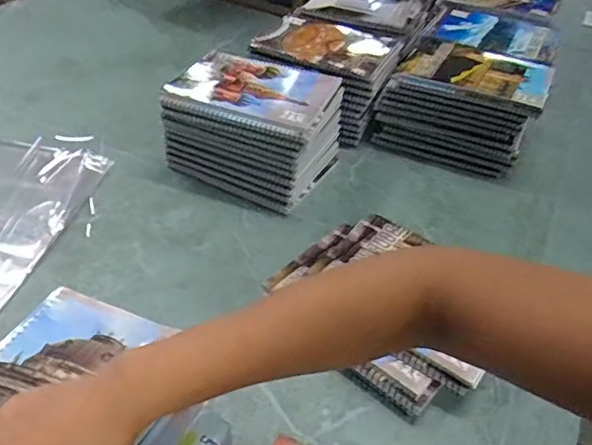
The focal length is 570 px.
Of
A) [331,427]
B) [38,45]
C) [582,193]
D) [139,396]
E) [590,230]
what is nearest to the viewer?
[139,396]

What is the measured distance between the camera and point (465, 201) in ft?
2.62

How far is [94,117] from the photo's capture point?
909mm

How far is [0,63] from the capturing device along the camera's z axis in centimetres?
107.9

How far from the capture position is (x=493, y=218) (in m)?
0.77

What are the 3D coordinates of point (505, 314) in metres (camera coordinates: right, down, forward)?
(0.124, 0.054, 0.336)

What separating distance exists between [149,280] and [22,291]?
131mm

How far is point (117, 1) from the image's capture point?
1.28m

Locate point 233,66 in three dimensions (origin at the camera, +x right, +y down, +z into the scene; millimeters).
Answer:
(-88, -219, 799)

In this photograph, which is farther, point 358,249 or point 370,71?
point 370,71

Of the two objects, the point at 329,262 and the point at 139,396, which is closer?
the point at 139,396

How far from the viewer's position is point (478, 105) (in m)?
0.81

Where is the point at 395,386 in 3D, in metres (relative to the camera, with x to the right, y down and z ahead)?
(0.092, 0.151, 0.526)

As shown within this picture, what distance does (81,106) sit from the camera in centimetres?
94.5

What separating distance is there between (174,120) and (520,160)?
0.51 m

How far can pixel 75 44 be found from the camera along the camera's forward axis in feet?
3.75

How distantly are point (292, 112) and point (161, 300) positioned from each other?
273mm

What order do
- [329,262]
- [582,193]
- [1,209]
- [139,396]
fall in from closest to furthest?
[139,396] → [329,262] → [1,209] → [582,193]

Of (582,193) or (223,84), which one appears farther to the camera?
(582,193)

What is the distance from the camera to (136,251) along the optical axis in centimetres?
67.3

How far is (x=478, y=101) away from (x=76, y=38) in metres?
0.82

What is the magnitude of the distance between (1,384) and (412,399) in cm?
34.2

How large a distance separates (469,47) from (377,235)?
1.422 ft
